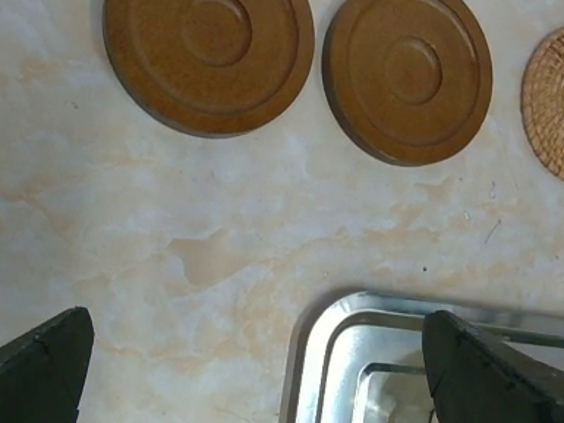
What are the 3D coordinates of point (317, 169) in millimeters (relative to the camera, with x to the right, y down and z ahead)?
(19, -23, 323)

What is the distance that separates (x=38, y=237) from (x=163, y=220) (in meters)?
0.061

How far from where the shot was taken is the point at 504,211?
1.214 feet

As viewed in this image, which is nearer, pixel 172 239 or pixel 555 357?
pixel 172 239

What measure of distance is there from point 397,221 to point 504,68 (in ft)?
0.415

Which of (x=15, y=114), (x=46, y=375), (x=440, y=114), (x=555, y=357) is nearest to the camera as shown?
(x=46, y=375)

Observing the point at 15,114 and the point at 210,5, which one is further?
the point at 210,5

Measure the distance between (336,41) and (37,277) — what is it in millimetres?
199

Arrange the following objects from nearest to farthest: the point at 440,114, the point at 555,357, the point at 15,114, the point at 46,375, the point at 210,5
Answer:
the point at 46,375 → the point at 15,114 → the point at 210,5 → the point at 440,114 → the point at 555,357

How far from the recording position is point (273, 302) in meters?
0.309

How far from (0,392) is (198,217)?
0.204 m

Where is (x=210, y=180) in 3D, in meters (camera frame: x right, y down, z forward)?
(-0.038, -0.016, 0.300)

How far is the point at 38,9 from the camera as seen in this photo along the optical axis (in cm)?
27.4

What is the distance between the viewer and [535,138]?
378mm

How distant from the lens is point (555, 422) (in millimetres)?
82

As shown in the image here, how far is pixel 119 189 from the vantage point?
28.2 cm

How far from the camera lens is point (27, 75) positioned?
10.61 inches

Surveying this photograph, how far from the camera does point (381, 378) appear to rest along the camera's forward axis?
33.1 centimetres

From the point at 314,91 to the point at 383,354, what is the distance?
0.155 m

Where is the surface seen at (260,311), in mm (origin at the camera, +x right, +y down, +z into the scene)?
(-12, 54, 306)

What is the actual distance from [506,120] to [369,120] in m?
0.104

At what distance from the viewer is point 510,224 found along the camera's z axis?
372 millimetres
